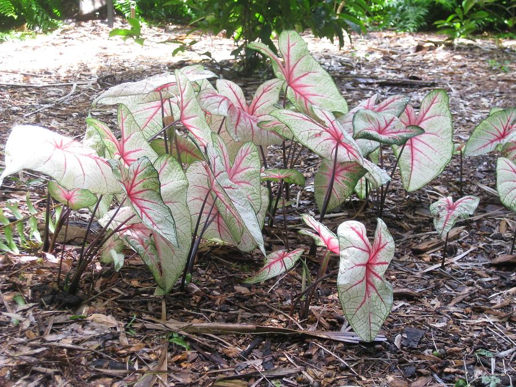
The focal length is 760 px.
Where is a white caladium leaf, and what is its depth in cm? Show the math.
Pixel: (180, 218)
Endpoints: (168, 292), (172, 157)
Size in pixels = √((172 - 168)² + (292 - 157)²) = 135 px
Physical size ≈ 28.0 cm
Depth = focal length × physical size / size in pixels = 760 × 28.0 / 135 = 157.6 cm
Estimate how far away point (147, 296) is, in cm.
174.1
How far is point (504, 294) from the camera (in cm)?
190.3
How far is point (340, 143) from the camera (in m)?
1.81
